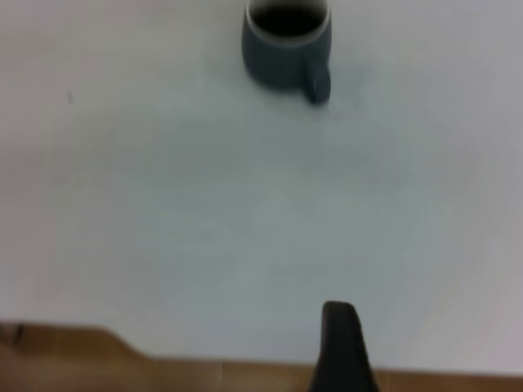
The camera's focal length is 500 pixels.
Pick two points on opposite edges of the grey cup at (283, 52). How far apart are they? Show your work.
Real span ≈ 8.9 cm
Endpoints: (242, 52), (329, 52)
Span in the image = 329 - 242 = 87 px
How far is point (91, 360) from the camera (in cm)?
45.2
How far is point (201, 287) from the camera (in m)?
0.475
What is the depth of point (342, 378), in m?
0.090
